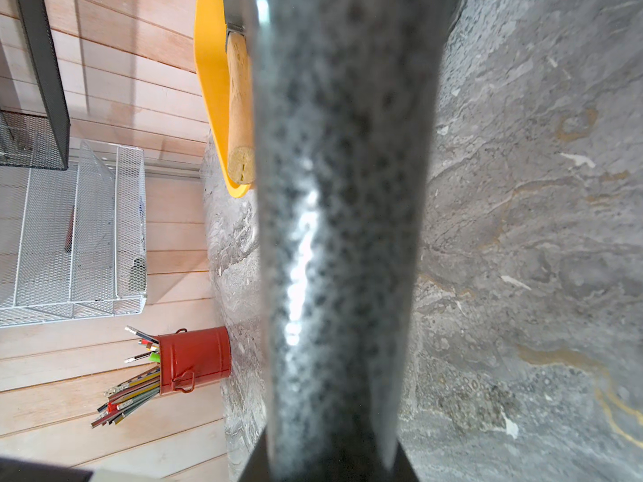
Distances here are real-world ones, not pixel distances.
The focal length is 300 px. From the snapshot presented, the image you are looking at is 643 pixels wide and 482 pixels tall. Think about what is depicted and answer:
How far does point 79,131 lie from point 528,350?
92.1cm

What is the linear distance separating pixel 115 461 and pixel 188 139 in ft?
2.193

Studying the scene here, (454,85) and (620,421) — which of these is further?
(454,85)

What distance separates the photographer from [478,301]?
15.9 centimetres

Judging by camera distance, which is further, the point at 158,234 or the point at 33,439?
the point at 158,234

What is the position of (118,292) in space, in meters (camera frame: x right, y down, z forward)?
(-0.396, 0.094, 0.596)

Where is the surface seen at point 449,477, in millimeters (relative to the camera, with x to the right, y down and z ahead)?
(76, 131, 174)

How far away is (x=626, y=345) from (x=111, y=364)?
0.775 meters

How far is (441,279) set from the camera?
179mm

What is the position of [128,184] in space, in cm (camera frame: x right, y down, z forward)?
(-43.0, -11.7, 68.3)

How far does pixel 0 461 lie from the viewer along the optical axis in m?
0.069

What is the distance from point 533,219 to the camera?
0.136 metres

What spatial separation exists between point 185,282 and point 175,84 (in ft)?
1.359

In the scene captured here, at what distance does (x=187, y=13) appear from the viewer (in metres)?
0.536

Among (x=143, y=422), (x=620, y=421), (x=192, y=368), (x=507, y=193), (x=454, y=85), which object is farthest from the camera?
(x=143, y=422)

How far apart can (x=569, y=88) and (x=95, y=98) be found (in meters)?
0.816

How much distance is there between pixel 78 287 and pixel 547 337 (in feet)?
2.320

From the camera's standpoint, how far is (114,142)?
758 millimetres

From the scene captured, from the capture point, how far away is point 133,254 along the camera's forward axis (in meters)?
0.632

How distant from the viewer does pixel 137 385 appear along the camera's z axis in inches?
19.36

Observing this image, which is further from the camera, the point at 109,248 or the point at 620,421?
the point at 109,248

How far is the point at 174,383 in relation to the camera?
0.519 meters

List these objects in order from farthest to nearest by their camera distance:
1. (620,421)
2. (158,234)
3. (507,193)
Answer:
(158,234)
(507,193)
(620,421)
